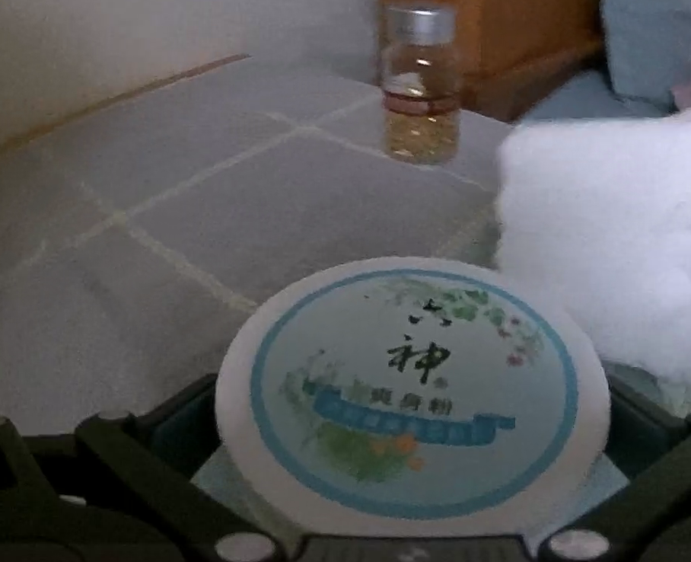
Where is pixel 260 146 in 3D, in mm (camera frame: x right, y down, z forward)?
(-56, -86, 361)

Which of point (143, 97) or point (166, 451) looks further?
point (143, 97)

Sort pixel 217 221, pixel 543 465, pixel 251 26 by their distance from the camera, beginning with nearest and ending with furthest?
1. pixel 543 465
2. pixel 217 221
3. pixel 251 26

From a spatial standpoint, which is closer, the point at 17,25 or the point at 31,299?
the point at 31,299

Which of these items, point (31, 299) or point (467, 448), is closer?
point (467, 448)

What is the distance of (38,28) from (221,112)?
170 millimetres

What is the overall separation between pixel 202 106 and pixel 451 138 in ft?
0.663

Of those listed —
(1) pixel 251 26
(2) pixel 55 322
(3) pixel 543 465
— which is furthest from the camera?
(1) pixel 251 26

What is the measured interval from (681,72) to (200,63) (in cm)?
60.5

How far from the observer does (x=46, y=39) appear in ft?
1.231

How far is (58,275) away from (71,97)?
23.5 cm

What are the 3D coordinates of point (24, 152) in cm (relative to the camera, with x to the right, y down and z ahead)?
(-24.1, -9.0, 36.6)

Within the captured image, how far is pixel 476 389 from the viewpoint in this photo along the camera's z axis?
10.5cm

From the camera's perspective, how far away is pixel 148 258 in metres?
0.266

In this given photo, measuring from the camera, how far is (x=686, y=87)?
61.2cm

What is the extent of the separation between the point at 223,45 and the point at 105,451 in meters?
0.500

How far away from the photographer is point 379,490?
3.51 inches

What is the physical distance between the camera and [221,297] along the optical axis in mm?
242

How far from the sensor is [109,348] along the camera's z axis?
218 mm

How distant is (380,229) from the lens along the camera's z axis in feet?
0.932

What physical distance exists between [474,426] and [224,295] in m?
0.165

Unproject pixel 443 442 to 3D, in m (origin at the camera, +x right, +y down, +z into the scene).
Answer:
(0.017, 0.028, 0.096)

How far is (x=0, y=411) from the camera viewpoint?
0.189 m
